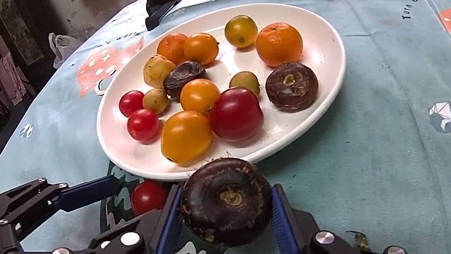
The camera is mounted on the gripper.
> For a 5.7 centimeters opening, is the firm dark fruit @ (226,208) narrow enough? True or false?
True.
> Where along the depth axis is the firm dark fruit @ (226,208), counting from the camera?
0.105 meters.
